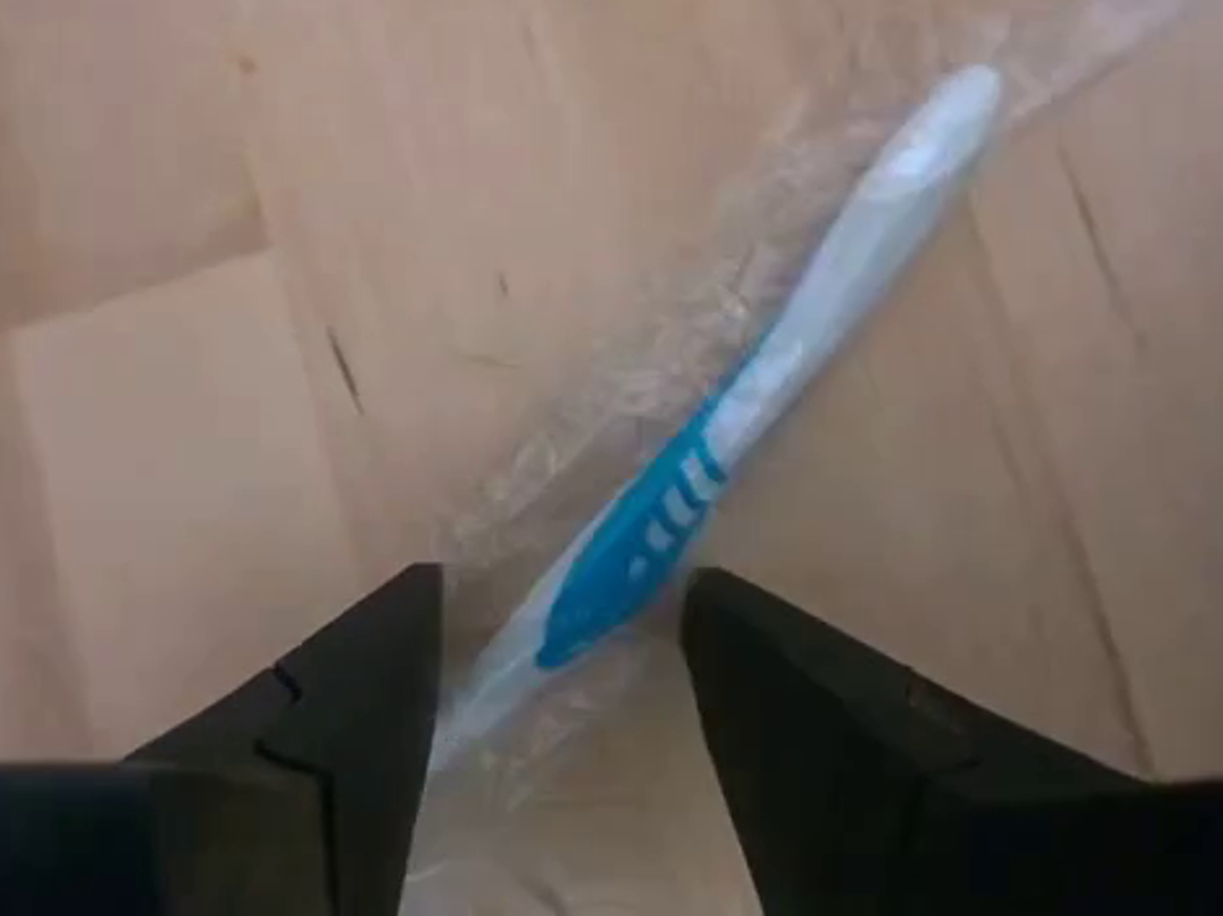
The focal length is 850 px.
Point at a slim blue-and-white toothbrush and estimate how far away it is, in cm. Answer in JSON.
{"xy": [599, 586], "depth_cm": 10.2}
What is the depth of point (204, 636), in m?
0.115
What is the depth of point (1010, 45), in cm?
11.2
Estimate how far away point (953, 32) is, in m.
0.112
